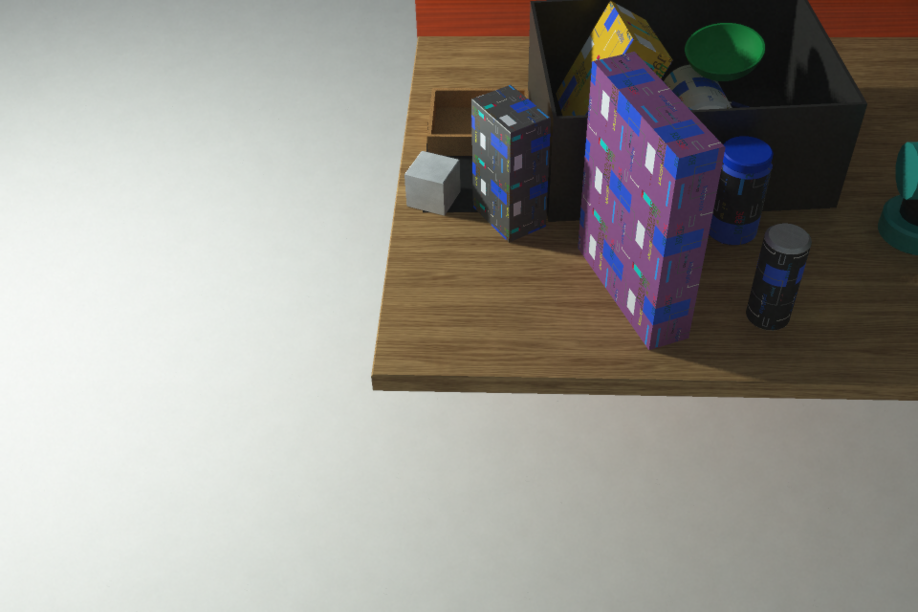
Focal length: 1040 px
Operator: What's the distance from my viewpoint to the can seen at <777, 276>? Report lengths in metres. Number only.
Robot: 1.21
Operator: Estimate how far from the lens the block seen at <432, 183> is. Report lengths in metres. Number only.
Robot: 1.41
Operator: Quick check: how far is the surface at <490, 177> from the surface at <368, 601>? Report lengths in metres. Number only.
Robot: 0.84
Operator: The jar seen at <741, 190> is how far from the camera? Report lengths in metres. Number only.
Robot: 1.32
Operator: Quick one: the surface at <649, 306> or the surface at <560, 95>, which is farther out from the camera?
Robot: surface at <560, 95>
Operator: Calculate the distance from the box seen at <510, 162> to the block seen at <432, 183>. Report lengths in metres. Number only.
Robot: 0.15
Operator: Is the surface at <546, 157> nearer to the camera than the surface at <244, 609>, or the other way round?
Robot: surface at <546, 157>
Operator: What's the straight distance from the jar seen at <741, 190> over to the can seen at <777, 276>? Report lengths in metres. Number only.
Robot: 0.16
